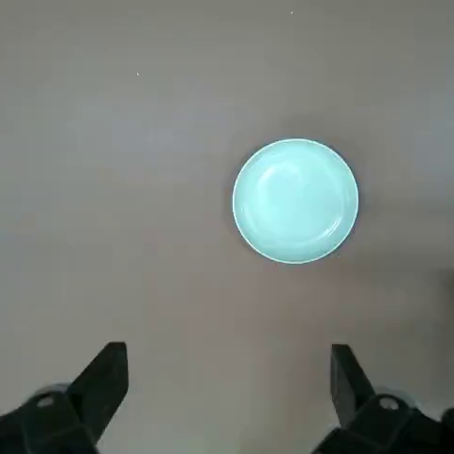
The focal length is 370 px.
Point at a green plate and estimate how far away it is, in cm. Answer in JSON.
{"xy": [296, 189], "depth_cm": 60.1}
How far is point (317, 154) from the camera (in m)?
0.58
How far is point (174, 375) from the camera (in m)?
0.69
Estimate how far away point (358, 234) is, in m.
0.61
